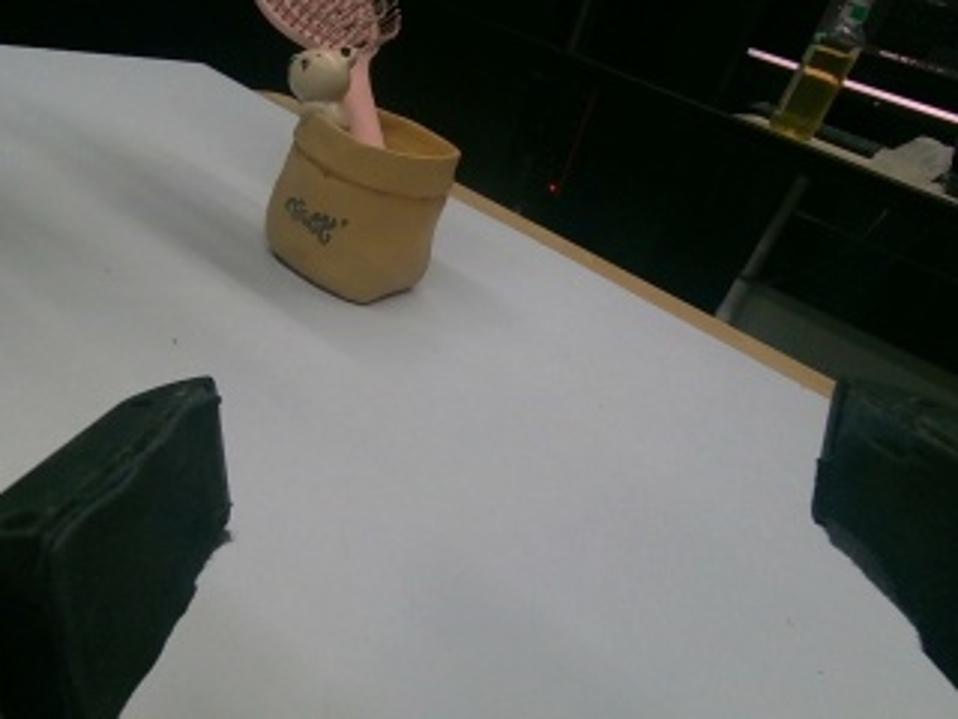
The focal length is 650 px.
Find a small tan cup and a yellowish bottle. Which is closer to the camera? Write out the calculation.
Small tan cup: pixel (357, 193), depth: about 29.0 cm
Yellowish bottle: pixel (833, 49), depth: about 110.0 cm
Comparison: 29.0 < 110.0
Closer: small tan cup
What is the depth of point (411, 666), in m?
0.166
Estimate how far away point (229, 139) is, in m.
0.468
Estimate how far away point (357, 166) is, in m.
0.283
